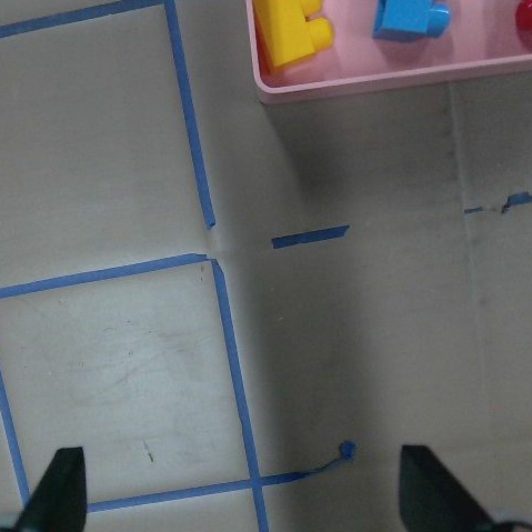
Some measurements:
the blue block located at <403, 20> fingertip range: 40.6cm
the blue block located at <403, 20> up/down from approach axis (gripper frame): up: 23.1cm
